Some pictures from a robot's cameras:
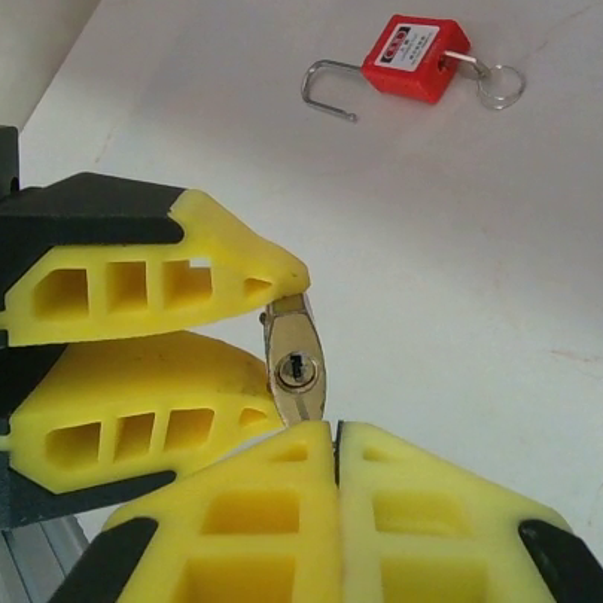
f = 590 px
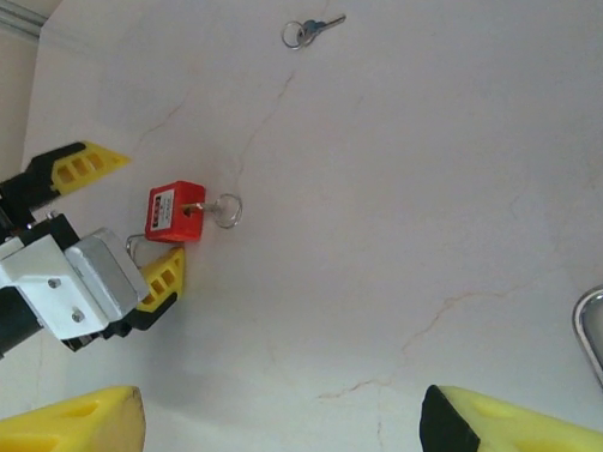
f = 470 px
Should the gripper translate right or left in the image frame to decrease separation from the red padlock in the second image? left
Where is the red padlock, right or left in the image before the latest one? right
